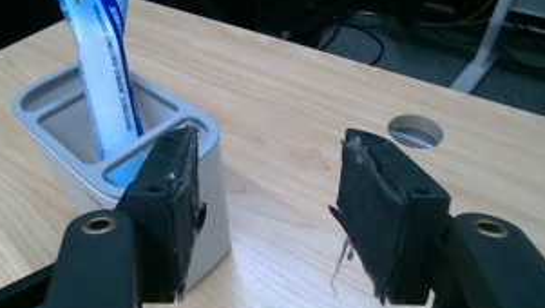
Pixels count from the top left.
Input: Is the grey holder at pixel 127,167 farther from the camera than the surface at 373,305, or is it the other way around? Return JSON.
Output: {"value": "surface at 373,305"}
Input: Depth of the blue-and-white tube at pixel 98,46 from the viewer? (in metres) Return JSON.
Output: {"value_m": 0.222}
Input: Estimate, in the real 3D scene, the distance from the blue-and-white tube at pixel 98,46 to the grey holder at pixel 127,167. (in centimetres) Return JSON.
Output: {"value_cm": 7.5}
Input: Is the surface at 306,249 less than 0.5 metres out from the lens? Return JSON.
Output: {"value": true}
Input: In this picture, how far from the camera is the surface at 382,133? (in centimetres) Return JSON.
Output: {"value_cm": 38.8}
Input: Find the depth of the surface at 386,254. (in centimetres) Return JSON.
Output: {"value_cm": 8.3}
